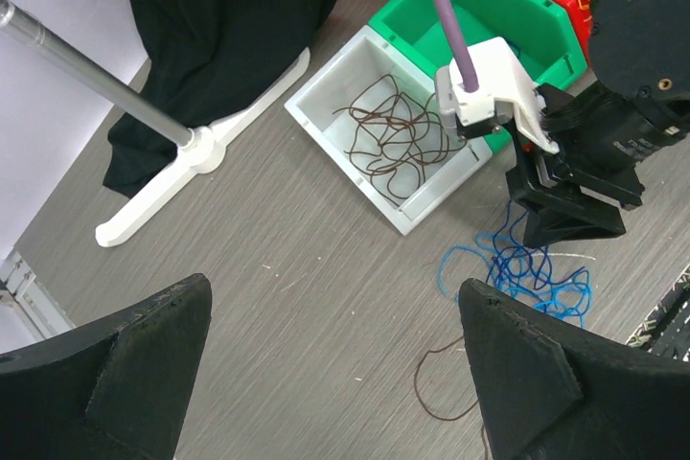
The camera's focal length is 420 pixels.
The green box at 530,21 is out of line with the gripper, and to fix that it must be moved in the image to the left.
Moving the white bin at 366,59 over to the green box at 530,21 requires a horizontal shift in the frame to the right.
